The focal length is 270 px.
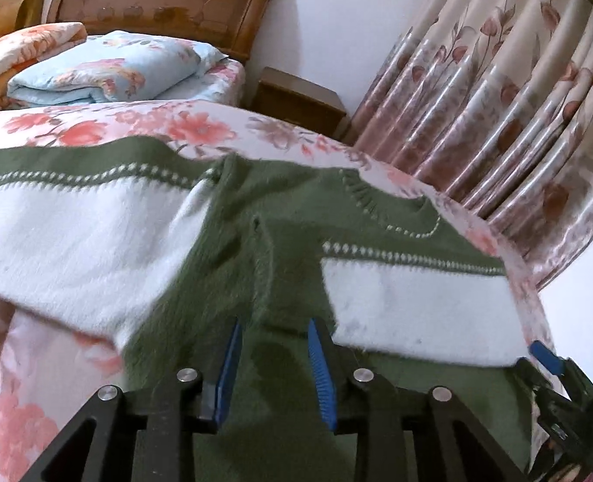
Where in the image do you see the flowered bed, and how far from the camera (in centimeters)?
[76,127], 18.4 centimeters

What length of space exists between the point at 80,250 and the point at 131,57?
768mm

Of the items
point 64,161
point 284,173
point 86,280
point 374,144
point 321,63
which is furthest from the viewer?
point 321,63

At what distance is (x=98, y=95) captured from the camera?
44.3cm

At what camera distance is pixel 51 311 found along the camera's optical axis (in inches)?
3.93

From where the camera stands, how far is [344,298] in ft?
0.556

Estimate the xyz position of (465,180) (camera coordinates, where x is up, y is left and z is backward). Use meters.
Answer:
(0.177, -0.490, -0.649)

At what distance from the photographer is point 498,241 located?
0.473 meters

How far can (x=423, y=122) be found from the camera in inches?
33.75

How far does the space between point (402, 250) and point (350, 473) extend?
185mm

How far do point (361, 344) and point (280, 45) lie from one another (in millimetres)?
1659

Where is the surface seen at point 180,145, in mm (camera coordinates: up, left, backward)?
(96, 112, -234)

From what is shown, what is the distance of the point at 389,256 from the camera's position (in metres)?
0.214

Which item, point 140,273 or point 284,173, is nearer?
point 140,273

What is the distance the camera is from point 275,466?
0.099 metres

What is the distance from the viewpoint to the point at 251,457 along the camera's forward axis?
0.098 metres

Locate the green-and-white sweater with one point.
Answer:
(262, 227)

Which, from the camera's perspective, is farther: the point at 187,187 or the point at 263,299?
the point at 187,187

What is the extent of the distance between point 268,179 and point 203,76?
995 millimetres
